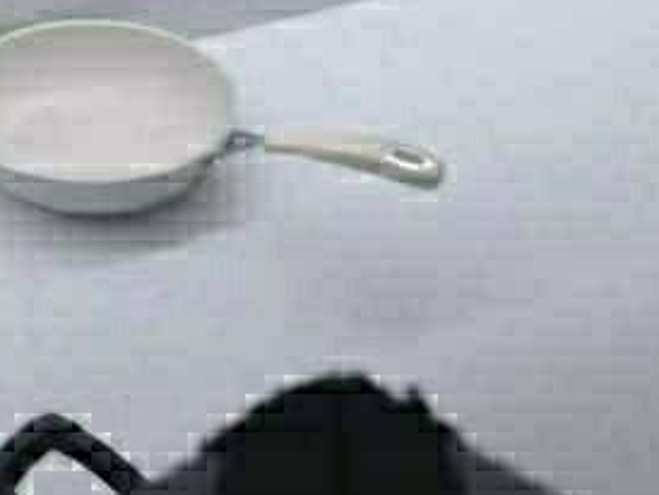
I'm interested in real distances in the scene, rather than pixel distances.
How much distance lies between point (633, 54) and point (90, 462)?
0.524m

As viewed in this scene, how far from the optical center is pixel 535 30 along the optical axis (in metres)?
1.002

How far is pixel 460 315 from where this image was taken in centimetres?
78.5

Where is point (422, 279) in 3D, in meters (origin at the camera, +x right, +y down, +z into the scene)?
(0.047, 0.016, 0.805)

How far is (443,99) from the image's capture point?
3.069 ft

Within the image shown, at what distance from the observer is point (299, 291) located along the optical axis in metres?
0.792

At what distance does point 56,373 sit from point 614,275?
287mm

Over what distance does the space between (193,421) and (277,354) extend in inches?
2.36

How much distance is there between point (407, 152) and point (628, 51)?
0.820 ft

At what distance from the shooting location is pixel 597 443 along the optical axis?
721 millimetres

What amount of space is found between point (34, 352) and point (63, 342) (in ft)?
0.047

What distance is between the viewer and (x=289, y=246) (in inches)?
32.25

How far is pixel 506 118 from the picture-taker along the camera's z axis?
92.4 centimetres

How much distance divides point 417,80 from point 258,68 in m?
0.093

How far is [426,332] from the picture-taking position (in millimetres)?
774

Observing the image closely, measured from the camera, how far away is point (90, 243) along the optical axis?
0.812 m

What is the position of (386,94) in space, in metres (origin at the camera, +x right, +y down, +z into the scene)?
(0.033, -0.088, 0.934)

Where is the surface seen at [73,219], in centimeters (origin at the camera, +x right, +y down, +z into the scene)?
(-13.1, -1.4, 82.6)
